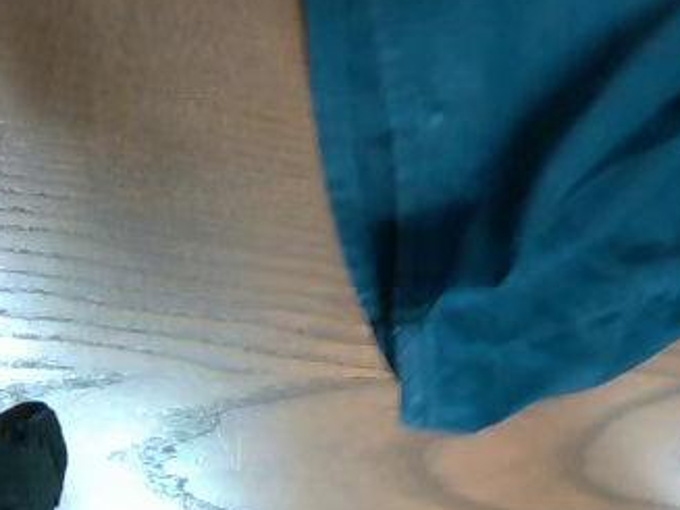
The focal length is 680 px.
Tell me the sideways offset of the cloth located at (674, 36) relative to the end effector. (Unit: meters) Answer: For the cloth located at (674, 36): 0.139 m to the right.
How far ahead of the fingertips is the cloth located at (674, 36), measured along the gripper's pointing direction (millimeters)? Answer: Close to 250 mm.
